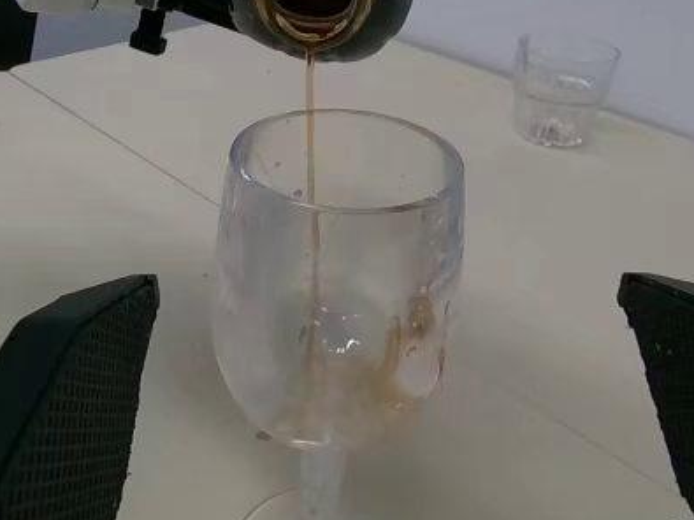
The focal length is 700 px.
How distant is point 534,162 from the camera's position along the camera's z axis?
23.23 inches

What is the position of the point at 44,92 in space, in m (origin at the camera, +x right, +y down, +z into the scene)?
(-0.274, -0.153, 0.619)

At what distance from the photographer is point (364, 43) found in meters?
0.173

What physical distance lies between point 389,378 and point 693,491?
0.333 feet

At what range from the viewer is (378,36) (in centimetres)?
17.3

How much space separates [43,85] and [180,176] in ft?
0.721

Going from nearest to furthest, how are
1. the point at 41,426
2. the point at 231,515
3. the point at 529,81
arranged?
the point at 41,426 → the point at 231,515 → the point at 529,81

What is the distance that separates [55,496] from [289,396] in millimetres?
120

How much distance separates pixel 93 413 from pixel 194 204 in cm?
42.0

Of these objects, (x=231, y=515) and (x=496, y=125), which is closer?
(x=231, y=515)

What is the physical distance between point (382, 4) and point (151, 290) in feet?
0.319

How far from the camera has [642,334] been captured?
10.0 centimetres

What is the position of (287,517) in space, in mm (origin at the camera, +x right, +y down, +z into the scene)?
(-25, 105, 290)

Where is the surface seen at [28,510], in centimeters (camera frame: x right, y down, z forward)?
(-2.8, 2.2, 6.1)

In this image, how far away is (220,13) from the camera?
21.3cm

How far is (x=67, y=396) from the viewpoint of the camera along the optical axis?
7.0 cm

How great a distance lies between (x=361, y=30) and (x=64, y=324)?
116mm

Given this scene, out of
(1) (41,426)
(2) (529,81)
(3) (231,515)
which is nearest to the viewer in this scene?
(1) (41,426)

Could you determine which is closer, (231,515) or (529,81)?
(231,515)

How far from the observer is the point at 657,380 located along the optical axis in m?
0.096

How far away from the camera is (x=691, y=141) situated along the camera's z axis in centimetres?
63.6

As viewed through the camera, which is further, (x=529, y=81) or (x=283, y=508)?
(x=529, y=81)

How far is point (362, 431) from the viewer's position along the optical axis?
19.2 centimetres
